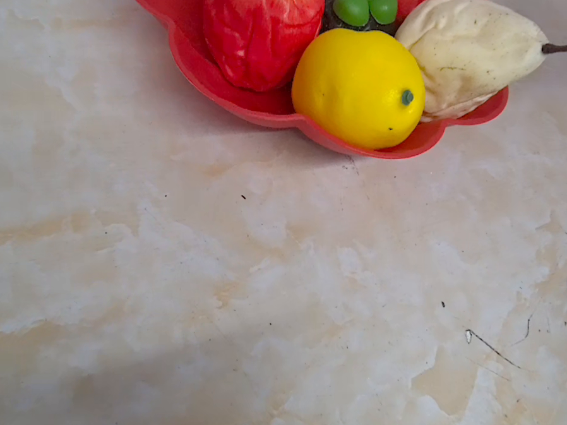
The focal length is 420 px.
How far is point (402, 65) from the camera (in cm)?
21.1
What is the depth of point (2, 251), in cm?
19.9
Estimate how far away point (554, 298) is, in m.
0.27
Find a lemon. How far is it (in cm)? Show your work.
Position in the image: (358, 79)
Opposite edges: (303, 53), (420, 117)
Span in pixels = sqrt((420 - 303)**2 + (117 - 53)**2) = 133 px
True span ~ 7.0 cm
Distance = focal length * true span / span in pixels = 420 * 7.0 / 133 = 22.1 cm
